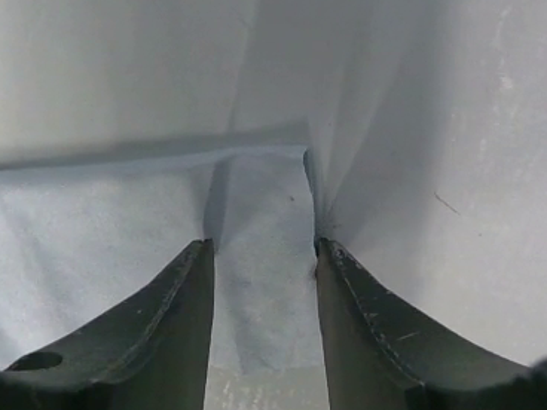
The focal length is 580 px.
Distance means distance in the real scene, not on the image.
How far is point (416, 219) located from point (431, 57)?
40 mm

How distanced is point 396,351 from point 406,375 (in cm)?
1.2

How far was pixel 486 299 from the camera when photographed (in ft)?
0.490

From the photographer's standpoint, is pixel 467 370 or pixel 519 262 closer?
pixel 467 370

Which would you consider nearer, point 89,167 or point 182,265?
point 182,265

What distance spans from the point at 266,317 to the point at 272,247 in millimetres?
24

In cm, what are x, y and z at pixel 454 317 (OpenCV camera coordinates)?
(4.8, 2.9, 15.4)

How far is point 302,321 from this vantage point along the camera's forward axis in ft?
0.539

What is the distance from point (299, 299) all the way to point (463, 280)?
0.142ft

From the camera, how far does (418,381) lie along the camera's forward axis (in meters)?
0.066

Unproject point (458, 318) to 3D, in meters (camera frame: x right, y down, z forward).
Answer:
(0.049, 0.030, 0.154)

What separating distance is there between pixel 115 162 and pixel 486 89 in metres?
0.092

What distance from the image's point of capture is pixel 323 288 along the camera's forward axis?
0.127 metres

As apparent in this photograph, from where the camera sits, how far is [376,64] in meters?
0.126

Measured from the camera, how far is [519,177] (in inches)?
5.20

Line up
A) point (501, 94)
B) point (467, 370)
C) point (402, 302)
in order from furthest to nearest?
point (501, 94), point (402, 302), point (467, 370)

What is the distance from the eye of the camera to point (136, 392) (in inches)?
2.52

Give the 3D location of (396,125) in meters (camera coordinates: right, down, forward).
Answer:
(0.028, -0.018, 0.132)

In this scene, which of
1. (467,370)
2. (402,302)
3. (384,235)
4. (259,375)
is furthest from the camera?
(259,375)

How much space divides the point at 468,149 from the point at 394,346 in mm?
65

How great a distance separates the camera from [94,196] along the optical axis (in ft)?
0.514

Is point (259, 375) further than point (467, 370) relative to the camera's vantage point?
Yes

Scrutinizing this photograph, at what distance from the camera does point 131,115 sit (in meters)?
0.143
